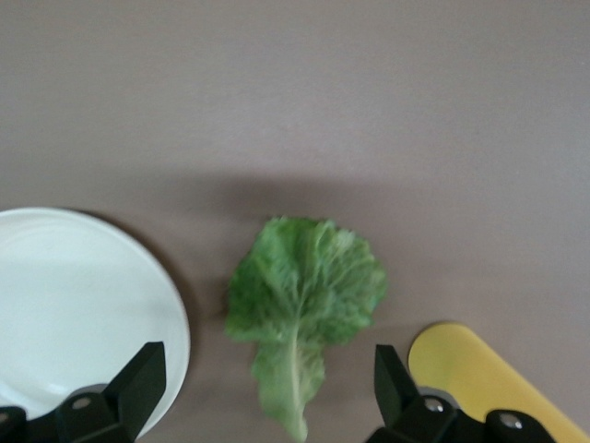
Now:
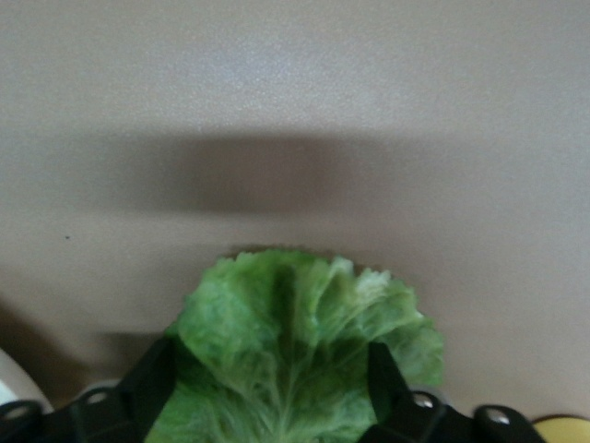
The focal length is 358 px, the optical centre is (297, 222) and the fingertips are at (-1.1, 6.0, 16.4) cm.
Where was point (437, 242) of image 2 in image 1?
[378, 219]
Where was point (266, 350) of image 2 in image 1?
[290, 269]
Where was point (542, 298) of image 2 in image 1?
[433, 252]
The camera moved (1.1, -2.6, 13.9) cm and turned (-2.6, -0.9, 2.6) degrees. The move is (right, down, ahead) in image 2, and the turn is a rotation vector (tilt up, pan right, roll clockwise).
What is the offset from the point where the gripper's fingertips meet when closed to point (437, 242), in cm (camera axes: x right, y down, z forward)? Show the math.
In image 1: (378, 219)
Lens distortion: small
With the camera's turn undone = (378, 219) rotated by (2.6, 0.9, -2.6) degrees = (383, 199)
Parallax in x = 383 - 437 = -54 px
Pixels from centre = 383 - 297 = 86 px
Depth = (focal length · move right - pixels from centre · move ahead) / parallax = (358 · 1.1 - 86 · 13.9) / (-54) = (393.8 - 1195.4) / (-54) = -801.6 / (-54) = 14.8 cm
Right of the camera = (x - centre x) · depth / focal length = (437 - 297) · 14.8 / 358 = 5.8 cm
Down from the camera = (y - centre y) · depth / focal length = (242 - 222) · 14.8 / 358 = 0.8 cm
Offset = (right, down, depth) - fingertips = (5.8, 0.8, 14.8) - (-1.1, 6.0, 16.4) = (6.9, -5.2, -1.6) cm
Between the fingers? no
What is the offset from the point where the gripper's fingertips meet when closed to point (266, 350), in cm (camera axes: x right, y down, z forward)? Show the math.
In image 1: (290, 269)
Lens distortion: small
With the camera's turn undone = (290, 269) rotated by (2.6, 0.9, -2.6) degrees = (297, 253)
Parallax in y = 253 - 350 = -97 px
Pixels from centre = 253 - 222 = 31 px
Depth = (focal length · move down - pixels from centre · move ahead) / parallax = (358 · (-2.6) - 31 · 13.9) / (-97) = (-930.8 - 430.9) / (-97) = -1361.7 / (-97) = 14.0 cm
Right of the camera = (x - centre x) · depth / focal length = (266 - 297) · 14.0 / 358 = -1.2 cm
Down from the camera = (y - centre y) · depth / focal length = (350 - 222) · 14.0 / 358 = 5.0 cm
Offset = (right, down, depth) - fingertips = (-1.2, 5.0, 14.0) - (-1.1, 6.0, 16.4) = (-0.1, -1.0, -2.4) cm
Between the fingers? maybe
